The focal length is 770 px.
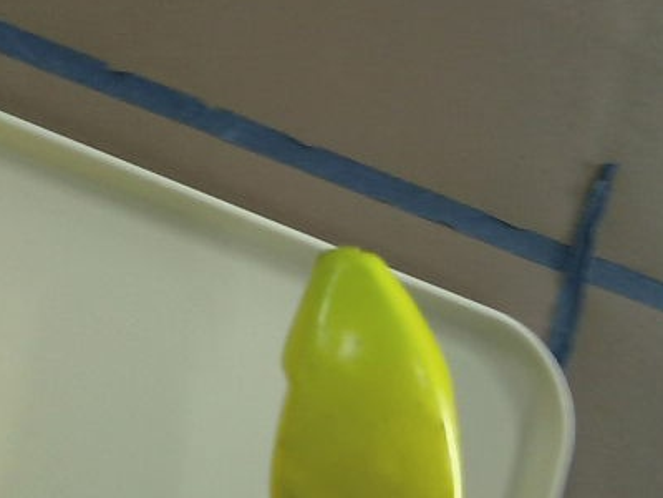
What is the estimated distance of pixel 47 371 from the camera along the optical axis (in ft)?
0.783

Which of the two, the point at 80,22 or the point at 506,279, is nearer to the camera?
the point at 80,22

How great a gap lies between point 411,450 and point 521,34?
0.695 ft

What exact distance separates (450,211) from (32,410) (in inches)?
6.08

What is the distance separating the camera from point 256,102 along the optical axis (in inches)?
10.38

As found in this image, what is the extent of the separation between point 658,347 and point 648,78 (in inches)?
4.18

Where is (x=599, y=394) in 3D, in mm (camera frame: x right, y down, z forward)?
(100, 54, 294)

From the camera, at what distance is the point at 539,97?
29.5cm

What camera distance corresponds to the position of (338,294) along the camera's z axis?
134 mm

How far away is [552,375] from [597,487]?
0.149 feet

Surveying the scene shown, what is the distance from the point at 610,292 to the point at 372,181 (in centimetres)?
10.3

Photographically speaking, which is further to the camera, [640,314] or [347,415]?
[640,314]

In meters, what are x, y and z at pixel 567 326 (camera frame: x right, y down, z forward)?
(0.088, 0.028, 0.292)

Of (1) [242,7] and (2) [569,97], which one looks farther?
(2) [569,97]

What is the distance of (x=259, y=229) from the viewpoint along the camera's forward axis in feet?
0.843

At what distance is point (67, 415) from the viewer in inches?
9.44

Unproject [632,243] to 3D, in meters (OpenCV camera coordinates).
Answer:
(0.116, -0.002, 0.302)

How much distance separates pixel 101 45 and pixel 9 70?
0.030 m

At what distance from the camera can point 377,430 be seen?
12.6 centimetres

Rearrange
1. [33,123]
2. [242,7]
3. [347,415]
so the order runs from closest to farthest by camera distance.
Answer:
[347,415], [33,123], [242,7]

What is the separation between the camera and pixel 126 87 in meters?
0.251

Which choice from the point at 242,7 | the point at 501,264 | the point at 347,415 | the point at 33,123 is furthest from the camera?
the point at 501,264

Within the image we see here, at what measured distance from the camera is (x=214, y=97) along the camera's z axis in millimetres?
260
